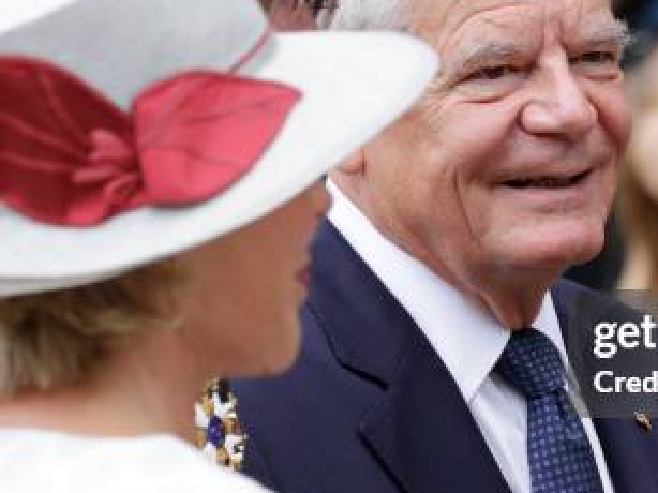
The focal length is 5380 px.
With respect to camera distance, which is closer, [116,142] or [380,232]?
[116,142]

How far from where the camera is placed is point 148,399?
5253 millimetres

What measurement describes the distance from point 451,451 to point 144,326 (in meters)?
2.30

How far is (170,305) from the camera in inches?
206

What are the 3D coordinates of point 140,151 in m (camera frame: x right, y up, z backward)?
(-0.18, 0.09, -5.14)

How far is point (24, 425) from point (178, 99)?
1.15 feet

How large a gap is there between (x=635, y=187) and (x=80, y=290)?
347 inches

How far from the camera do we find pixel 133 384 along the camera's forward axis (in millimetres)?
5233

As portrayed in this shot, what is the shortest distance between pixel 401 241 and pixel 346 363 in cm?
48

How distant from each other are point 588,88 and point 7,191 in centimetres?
297

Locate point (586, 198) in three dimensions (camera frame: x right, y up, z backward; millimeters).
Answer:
(383, 72, -7993)

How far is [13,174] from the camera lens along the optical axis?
203 inches

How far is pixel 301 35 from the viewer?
5.52 meters

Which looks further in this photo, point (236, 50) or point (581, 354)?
point (581, 354)

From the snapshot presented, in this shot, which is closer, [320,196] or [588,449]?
[320,196]

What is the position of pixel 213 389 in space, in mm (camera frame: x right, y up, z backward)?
(-156, -192, -7241)

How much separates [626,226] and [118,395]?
887 cm

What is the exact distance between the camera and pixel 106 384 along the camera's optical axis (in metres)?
5.23

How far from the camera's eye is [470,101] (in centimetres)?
800

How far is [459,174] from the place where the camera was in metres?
7.98

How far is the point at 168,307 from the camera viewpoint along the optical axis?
522 cm
